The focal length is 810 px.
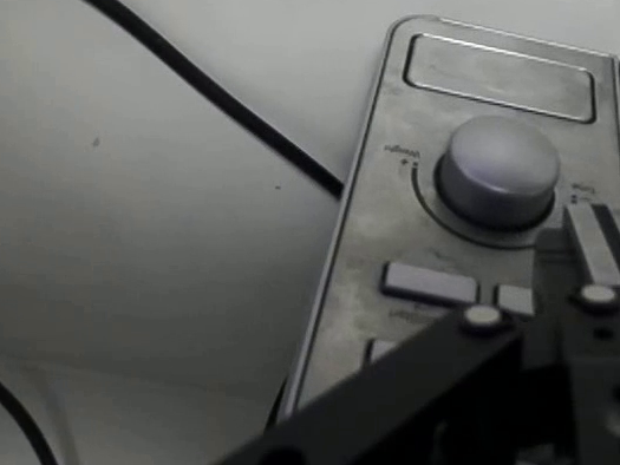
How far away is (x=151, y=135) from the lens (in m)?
0.359

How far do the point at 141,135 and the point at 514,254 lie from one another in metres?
0.207

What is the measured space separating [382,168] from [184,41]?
132 mm

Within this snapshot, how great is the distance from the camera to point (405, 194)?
211mm

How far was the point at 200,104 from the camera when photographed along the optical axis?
1.112ft

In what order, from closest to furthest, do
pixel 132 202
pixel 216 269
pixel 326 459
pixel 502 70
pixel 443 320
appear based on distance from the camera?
pixel 326 459 < pixel 443 320 < pixel 502 70 < pixel 132 202 < pixel 216 269

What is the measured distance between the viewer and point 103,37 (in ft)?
1.060

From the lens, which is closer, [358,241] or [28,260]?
[358,241]

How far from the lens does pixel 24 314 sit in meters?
0.489

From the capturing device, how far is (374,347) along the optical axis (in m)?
0.179

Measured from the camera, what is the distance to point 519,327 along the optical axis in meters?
0.116

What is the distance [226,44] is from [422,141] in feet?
0.385

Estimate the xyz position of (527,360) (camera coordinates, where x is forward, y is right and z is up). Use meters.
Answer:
(0.117, 0.032, -0.019)

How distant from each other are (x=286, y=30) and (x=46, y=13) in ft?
0.305

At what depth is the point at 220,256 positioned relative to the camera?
16.32 inches

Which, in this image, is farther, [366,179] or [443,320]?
[366,179]

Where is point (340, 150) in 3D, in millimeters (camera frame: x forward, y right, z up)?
(341, 14, 35)

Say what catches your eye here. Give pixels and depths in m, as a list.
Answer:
- round knob (502, 171): 0.202 m
